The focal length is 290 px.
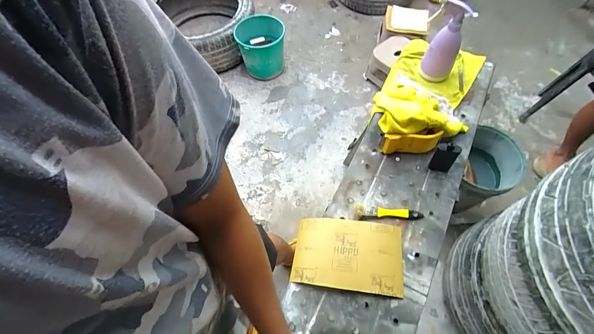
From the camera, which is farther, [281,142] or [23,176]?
[281,142]

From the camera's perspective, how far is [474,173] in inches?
49.54

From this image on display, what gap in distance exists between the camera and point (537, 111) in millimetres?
1483

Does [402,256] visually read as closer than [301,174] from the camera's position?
Yes

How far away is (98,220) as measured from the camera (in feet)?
0.519

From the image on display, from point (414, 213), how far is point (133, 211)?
1.877 ft

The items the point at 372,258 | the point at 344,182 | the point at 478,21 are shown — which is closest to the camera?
the point at 372,258

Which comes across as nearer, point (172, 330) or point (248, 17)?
point (172, 330)

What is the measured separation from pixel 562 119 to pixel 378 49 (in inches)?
39.53

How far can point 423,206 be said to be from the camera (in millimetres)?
625

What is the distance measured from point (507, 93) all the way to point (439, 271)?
3.915 feet

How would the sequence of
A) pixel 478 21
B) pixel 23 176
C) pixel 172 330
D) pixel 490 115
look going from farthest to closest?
pixel 478 21 > pixel 490 115 > pixel 172 330 > pixel 23 176

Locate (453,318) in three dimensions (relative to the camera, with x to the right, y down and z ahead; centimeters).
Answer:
(62.1, 59.9, 111.3)

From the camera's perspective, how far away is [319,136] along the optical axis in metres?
1.540

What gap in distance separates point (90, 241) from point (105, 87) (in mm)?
84

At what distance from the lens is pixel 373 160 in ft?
2.277

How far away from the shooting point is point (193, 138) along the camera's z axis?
228 mm

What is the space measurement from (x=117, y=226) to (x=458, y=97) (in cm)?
83.3

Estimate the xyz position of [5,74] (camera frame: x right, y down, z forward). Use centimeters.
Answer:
(-11.7, -3.7, 11.8)

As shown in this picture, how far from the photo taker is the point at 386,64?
160.2cm

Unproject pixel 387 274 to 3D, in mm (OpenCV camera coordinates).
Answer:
(180, 214, 562)

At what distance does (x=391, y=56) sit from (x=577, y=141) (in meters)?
0.957

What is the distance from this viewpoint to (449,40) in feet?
2.360
